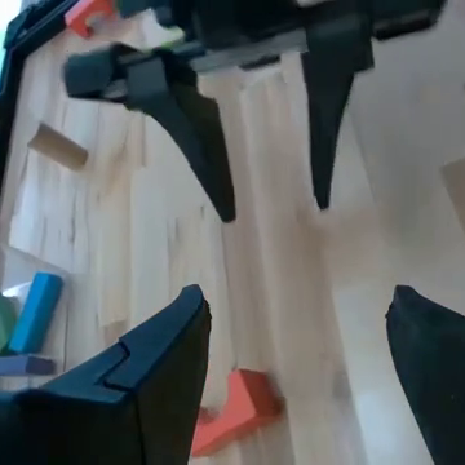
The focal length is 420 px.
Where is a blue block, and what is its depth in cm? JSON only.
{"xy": [45, 286], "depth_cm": 39.8}
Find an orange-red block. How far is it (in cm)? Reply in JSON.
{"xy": [252, 407], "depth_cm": 24.1}
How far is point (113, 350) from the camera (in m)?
0.071
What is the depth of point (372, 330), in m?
0.252
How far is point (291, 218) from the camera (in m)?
0.308
